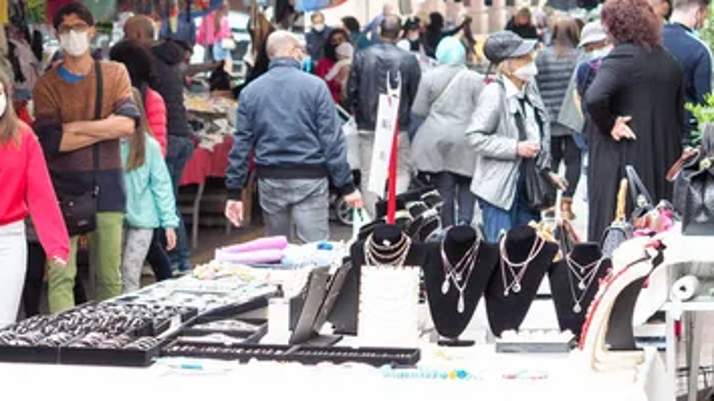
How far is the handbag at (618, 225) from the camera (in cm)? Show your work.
Edge pixels: (627, 179), (603, 257)
True size ≈ 30.6 cm
Size in pixels = sqrt((627 - 603)^2 + (257 - 179)^2) = 82 px
Focal length ≈ 2190 px
Distance = focal length * true size / size in pixels = 2190 * 30.6 / 82 = 817.2 cm
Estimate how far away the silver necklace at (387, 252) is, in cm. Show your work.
Edge pixels: (363, 250), (410, 250)
True size ≈ 15.4 cm
Size in pixels = 410 - 363 = 47 px
Distance = focal length * true size / size in pixels = 2190 * 15.4 / 47 = 717.6 cm
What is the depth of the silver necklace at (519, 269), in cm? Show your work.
Edge pixels: (536, 232), (503, 295)
True size ≈ 23.9 cm
Size in pixels = sqrt((536 - 503)^2 + (295 - 232)^2) = 71 px
Distance = focal length * true size / size in pixels = 2190 * 23.9 / 71 = 737.2 cm
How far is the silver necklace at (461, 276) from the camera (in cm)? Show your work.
Edge pixels: (477, 238), (460, 314)
True size ≈ 25.9 cm
Size in pixels = sqrt((477 - 460)^2 + (314 - 238)^2) = 78 px
Distance = focal length * true size / size in pixels = 2190 * 25.9 / 78 = 727.2 cm
